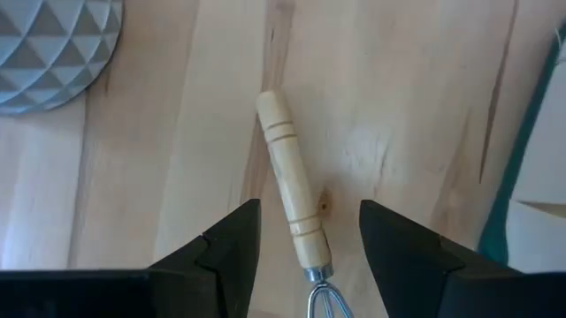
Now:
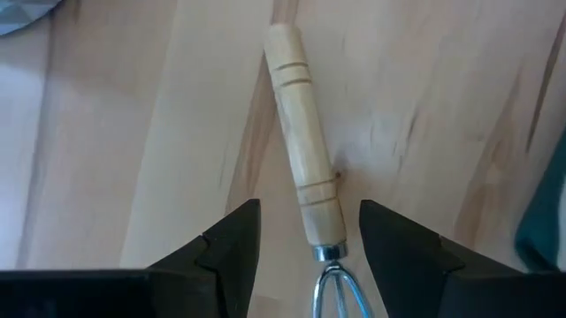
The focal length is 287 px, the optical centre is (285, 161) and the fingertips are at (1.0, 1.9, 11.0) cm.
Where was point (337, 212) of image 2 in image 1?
[322, 240]
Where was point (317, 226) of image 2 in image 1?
[306, 252]
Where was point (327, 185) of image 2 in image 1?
[312, 219]
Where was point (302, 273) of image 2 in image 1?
[296, 289]
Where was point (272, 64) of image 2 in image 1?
[264, 124]
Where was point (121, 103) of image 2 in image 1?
[144, 155]
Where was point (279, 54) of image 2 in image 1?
[269, 115]
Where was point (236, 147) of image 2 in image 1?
[238, 188]
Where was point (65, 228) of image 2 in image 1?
[102, 253]
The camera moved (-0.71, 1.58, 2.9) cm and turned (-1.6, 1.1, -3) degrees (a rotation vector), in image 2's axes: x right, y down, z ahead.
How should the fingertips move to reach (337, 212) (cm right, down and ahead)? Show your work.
Match in image 1: (322, 240)
Lens distortion: small
Corrected for the turn = (322, 240) rotated by (1.6, -1.1, 3) degrees = (312, 233)
Disparity in x = 312 - 337 = -25 px
Pixels from centre = 312 - 285 = 27 px
Depth = (focal length * move right - pixels from centre * move ahead) / disparity = (287 * (-0.71) - 27 * 2.9) / (-25) = (-203.77 - 78.3) / (-25) = -282.07 / (-25) = 11.3 cm
Right of the camera = (x - centre x) * depth / focal length = (337 - 285) * 11.3 / 287 = 2.0 cm
Down from the camera = (y - centre y) * depth / focal length = (212 - 161) * 11.3 / 287 = 2.0 cm
Offset = (right, down, depth) - fingertips = (2.0, 2.0, 11.3) - (1.0, 1.9, 11.0) = (1.0, 0.1, 0.3) cm
Between the fingers? yes
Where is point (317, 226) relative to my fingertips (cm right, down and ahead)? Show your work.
Match in image 1: (306, 252)
Lens distortion: small
Corrected for the turn = (306, 252) rotated by (1.6, -1.1, 3) degrees = (296, 244)
Disparity in x = 296 - 317 = -21 px
Pixels from centre = 296 - 285 = 11 px
Depth = (focal length * move right - pixels from centre * move ahead) / disparity = (287 * (-0.71) - 11 * 2.9) / (-21) = (-203.77 - 31.9) / (-21) = -235.67 / (-21) = 11.2 cm
Right of the camera = (x - centre x) * depth / focal length = (317 - 285) * 11.2 / 287 = 1.2 cm
Down from the camera = (y - centre y) * depth / focal length = (226 - 161) * 11.2 / 287 = 2.5 cm
Offset = (right, down, depth) - fingertips = (1.2, 2.5, 11.2) - (1.0, 1.9, 11.0) = (0.2, 0.6, 0.2) cm
Between the fingers? yes
